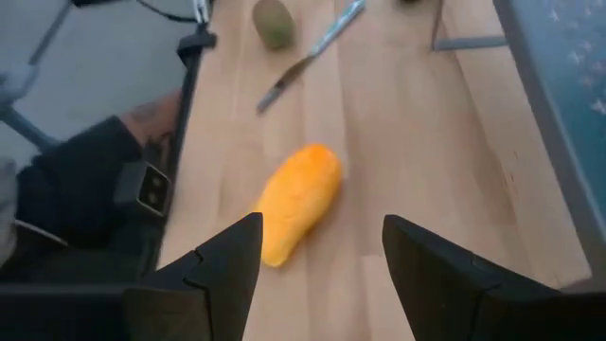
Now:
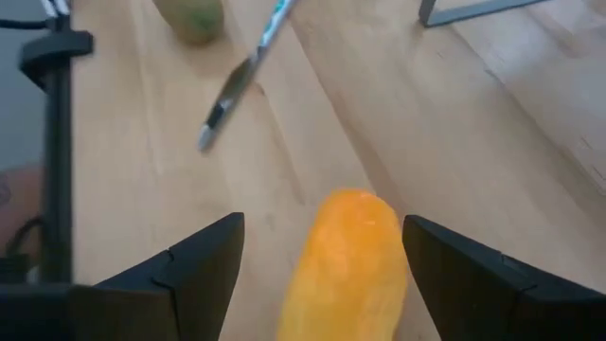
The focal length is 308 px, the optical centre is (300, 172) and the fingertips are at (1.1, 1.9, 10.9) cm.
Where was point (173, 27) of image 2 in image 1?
[261, 37]
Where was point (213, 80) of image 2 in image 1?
[276, 73]
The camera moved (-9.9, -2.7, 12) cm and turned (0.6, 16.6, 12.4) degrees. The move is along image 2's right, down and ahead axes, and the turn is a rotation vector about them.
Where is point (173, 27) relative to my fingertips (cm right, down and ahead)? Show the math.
In image 1: (261, 37)
Lens distortion: small
With the camera's turn undone = (261, 37) rotated by (-0.6, -16.6, -12.4) degrees = (133, 51)
Shift in x = 133 - 173 = -40 px
Pixels from centre = 133 - 300 = -167 px
Depth = (focal length * move right - pixels from centre * move ahead) / shift = (308 * (-9.9) - (-167) * 12) / (-40) = (-3049.2 - (-2004)) / (-40) = -1045.2 / (-40) = 26.1 cm
Right of the camera = (x - centre x) * depth / focal length = (173 - 300) * 26.1 / 308 = -10.8 cm
Down from the camera = (y - centre y) * depth / focal length = (27 - 172) * 26.1 / 308 = -12.3 cm
From the fingertips = (right, down, depth) - fingertips = (-10.8, -12.3, 26.1) - (1.1, 1.9, 10.9) = (-11.9, -14.2, 15.2) cm
Between the fingers? no
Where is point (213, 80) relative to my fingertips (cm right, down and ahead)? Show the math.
In image 1: (276, 73)
Lens distortion: small
With the camera's turn undone = (276, 73) rotated by (-0.6, -16.6, -12.4) degrees = (160, 87)
Shift in x = 160 - 213 = -53 px
Pixels from centre = 160 - 300 = -140 px
Depth = (focal length * move right - pixels from centre * move ahead) / shift = (308 * (-9.9) - (-140) * 12) / (-53) = (-3049.2 - (-1680)) / (-53) = -1369.2 / (-53) = 25.8 cm
Right of the camera = (x - centre x) * depth / focal length = (213 - 300) * 25.8 / 308 = -7.3 cm
Down from the camera = (y - centre y) * depth / focal length = (80 - 172) * 25.8 / 308 = -7.7 cm
From the fingertips = (right, down, depth) - fingertips = (-7.3, -7.7, 25.8) - (1.1, 1.9, 10.9) = (-8.4, -9.6, 14.9) cm
Between the fingers? no
